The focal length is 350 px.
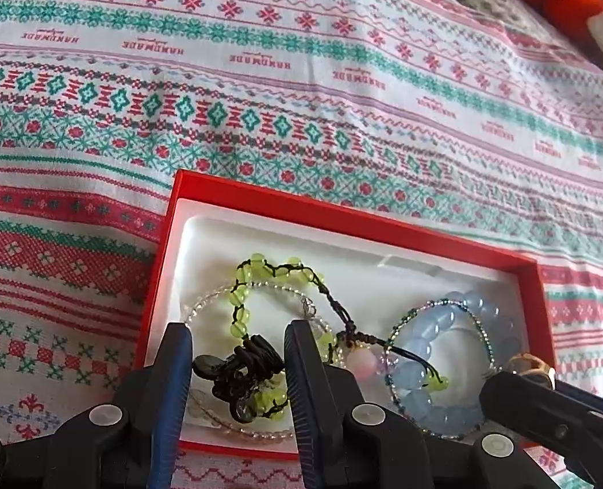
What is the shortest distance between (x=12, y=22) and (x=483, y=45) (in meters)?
0.421

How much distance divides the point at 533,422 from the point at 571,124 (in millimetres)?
395

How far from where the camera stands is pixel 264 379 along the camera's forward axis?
0.121m

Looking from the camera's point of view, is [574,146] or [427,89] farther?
[574,146]

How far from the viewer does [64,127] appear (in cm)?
17.8

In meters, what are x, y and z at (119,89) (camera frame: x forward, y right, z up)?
(0.204, -0.099, 0.086)

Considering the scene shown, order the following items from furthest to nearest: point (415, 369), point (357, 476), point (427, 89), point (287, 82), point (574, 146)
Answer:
point (574, 146)
point (427, 89)
point (287, 82)
point (415, 369)
point (357, 476)

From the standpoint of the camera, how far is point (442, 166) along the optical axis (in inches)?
10.78

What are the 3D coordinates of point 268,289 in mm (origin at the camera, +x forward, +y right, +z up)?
(152, -12, -17)

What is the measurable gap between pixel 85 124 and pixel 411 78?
0.245 metres

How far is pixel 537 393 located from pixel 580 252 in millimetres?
237

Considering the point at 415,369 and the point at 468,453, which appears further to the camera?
the point at 415,369

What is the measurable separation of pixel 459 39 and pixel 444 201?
0.205 meters

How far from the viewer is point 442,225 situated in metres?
0.245

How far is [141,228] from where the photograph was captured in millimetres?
184

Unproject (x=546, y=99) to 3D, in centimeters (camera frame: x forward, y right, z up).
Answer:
(38.1, 27.5, 15.0)

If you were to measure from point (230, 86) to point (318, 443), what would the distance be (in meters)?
0.215

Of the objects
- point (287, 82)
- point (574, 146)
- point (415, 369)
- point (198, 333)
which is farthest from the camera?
point (574, 146)

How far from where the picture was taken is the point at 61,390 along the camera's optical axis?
0.450 ft

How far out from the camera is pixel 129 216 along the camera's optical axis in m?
0.182

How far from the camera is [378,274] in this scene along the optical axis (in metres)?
0.170

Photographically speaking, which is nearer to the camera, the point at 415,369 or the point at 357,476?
the point at 357,476

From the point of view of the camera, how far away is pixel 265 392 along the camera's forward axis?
0.123m
